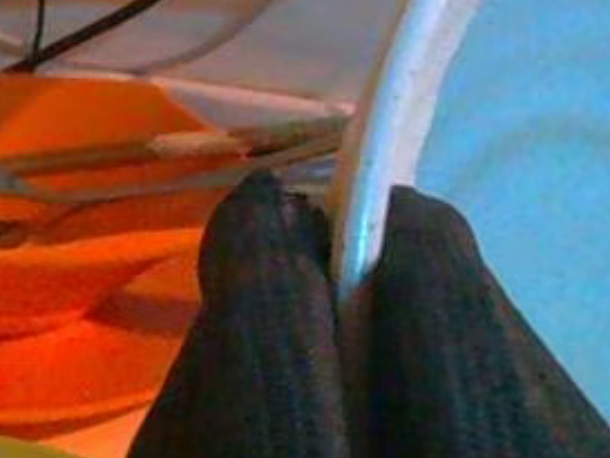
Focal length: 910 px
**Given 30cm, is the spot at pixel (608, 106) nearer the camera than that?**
yes

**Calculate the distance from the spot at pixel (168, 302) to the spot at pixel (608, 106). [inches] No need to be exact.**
9in

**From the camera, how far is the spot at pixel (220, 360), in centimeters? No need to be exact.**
7cm

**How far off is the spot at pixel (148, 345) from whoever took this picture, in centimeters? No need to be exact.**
32cm

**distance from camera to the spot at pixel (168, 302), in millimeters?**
355mm

